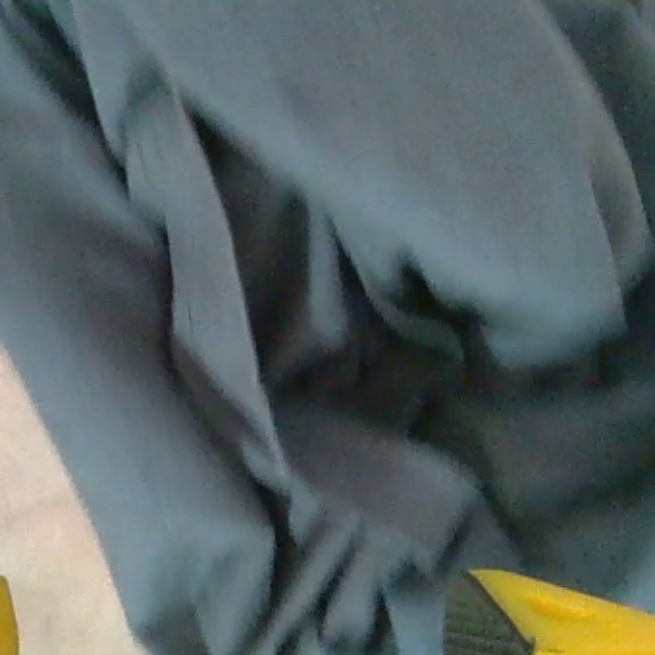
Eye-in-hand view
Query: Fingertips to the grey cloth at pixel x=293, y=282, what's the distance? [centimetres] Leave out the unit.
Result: 17.0
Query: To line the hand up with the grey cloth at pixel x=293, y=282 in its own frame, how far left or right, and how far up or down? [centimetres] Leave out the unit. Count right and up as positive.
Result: (2.3, -2.6)
